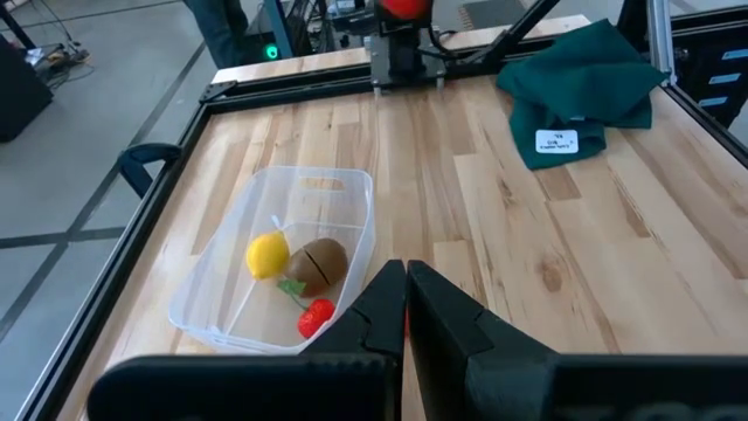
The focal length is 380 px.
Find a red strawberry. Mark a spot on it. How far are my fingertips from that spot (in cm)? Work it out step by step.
Where the fingertips would meet: pixel (412, 280), depth ≈ 11.0 cm
Red strawberry: pixel (320, 310), depth ≈ 37.9 cm
Forward = object depth − fingertip depth = 37.9 − 11.0 = 26.9 cm
Right of the fingertips ≈ -6.6 cm
Down from the fingertips ≈ 7.7 cm
Straight-line distance = √(forward² + right² + down²) = √(26.9² + (-6.6)² + 7.7²) = 28.7 cm
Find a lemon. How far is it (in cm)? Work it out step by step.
Position in the image: (269, 253)
Opposite edges: (246, 261), (288, 250)
Span in pixels = √((288 − 246)² + (261 − 250)²) = 43 px
Actual span ≈ 4.7 cm
Depth = focal length × actual span ÷ span in pixels = 380 × 4.7 ÷ 43 = 41.5 cm
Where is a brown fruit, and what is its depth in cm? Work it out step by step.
Position in the image: (318, 264)
Opposite edges: (298, 280), (344, 248)
Span in pixels = √((344 − 298)² + (280 − 248)²) = 56 px
Actual span ≈ 5.9 cm
Depth = focal length × actual span ÷ span in pixels = 380 × 5.9 ÷ 56 = 40.0 cm
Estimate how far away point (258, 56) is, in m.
1.832
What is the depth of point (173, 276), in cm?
44.6
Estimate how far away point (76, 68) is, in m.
3.441
